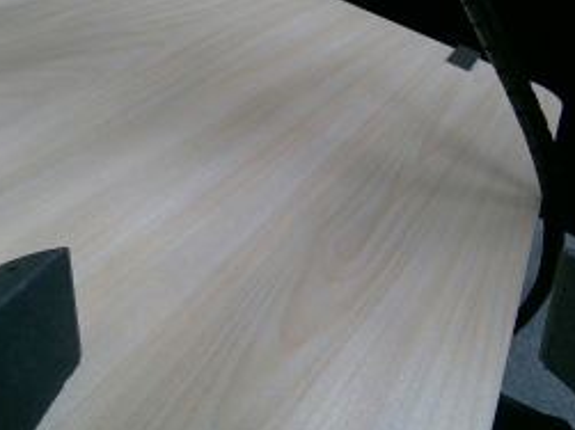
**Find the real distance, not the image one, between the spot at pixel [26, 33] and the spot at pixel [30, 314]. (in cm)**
26

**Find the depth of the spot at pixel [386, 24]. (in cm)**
44

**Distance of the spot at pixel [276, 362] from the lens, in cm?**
16

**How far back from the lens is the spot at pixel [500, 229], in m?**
0.25

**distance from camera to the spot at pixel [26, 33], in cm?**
28

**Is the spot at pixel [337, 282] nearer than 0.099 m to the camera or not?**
Nope

